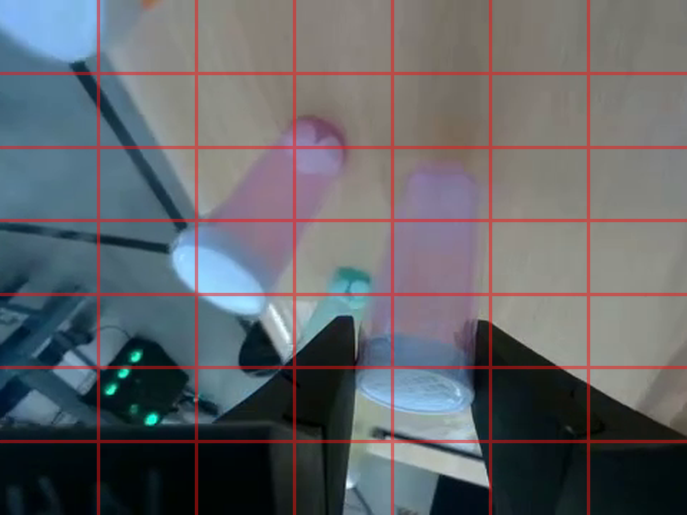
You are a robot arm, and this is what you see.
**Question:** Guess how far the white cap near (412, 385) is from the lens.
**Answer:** About 0.090 m.

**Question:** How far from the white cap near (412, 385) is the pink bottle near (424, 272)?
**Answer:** That's roughly 0.025 m.

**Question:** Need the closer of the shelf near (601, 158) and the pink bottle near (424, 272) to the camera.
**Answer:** It's the pink bottle.

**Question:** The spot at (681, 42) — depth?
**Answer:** Depth: 0.096 m.

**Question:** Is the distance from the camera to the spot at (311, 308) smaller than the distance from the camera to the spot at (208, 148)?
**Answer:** nope

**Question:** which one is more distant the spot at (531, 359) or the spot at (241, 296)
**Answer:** The spot at (241, 296) is further.

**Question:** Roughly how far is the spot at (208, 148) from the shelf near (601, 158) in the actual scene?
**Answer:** It's about 0.135 m.

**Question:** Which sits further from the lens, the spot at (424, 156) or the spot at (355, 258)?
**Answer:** The spot at (355, 258) lies farther out.

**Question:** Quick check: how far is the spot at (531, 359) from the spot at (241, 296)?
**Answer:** Around 0.074 m.

